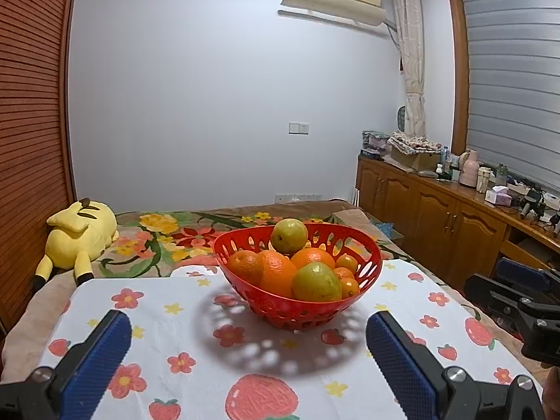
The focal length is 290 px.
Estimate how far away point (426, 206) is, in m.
1.588
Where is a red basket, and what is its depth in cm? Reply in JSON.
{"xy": [284, 313], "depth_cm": 33.3}
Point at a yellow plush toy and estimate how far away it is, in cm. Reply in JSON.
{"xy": [83, 231], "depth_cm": 91.4}
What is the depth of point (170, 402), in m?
0.263
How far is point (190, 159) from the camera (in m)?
2.148
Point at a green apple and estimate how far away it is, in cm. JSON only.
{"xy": [289, 235], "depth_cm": 44.8}
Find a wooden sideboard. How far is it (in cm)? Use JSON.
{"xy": [454, 233], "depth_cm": 135.0}
